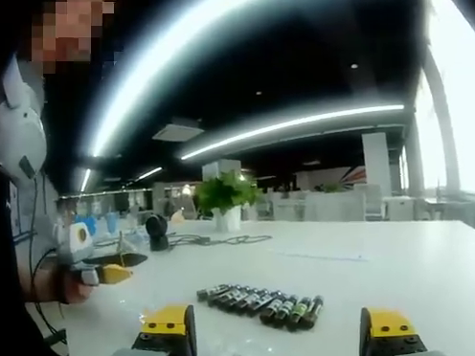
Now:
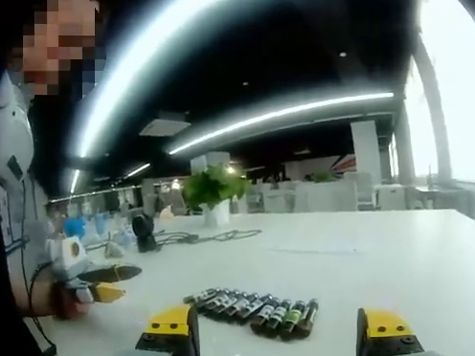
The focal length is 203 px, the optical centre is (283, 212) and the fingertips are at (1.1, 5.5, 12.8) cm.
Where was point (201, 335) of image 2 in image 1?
[200, 333]
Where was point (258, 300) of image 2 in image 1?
[267, 295]
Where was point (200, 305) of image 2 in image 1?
[213, 298]
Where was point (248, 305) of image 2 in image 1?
[258, 299]
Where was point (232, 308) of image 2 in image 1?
[243, 301]
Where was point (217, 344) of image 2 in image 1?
[227, 332]
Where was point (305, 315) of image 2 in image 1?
[310, 308]
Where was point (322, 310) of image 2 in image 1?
[326, 306]
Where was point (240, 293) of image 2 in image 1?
[251, 289]
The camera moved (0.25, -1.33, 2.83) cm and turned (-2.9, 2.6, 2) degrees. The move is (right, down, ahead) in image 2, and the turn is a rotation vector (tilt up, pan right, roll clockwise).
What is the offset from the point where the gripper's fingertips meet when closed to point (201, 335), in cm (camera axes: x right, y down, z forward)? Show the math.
Match in image 1: (200, 333)
Lens distortion: too large to triangulate
Estimated depth ≈ 21.6 cm
Right of the camera ≈ -10.8 cm
Down from the camera ≈ 16.3 cm
Offset = (right, down, depth) - fingertips = (-10.8, 16.3, 21.6) - (1.1, 5.5, 12.8) = (-11.9, 10.8, 8.8) cm
Between the fingers? no
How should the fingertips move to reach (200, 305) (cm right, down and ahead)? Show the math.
Match in image 1: (213, 298)
Lens distortion: too large to triangulate
Estimated depth ≈ 27.6 cm
Right of the camera ≈ -13.0 cm
Down from the camera ≈ 14.7 cm
Offset = (right, down, depth) - fingertips = (-13.0, 14.7, 27.6) - (1.1, 5.5, 12.8) = (-14.1, 9.2, 14.8) cm
Between the fingers? no
